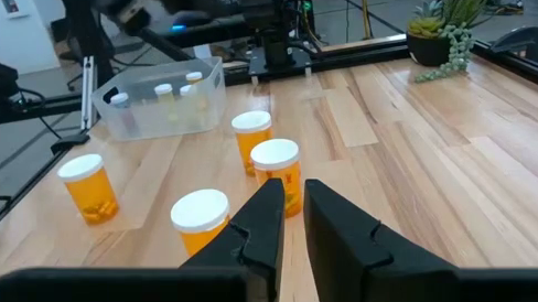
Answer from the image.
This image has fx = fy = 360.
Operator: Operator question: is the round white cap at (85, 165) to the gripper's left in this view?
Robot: Yep.
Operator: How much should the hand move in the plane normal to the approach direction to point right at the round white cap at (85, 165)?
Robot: 20.2 cm left; 11.3 cm down.
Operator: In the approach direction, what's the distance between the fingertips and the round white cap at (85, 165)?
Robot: 24.6 cm.
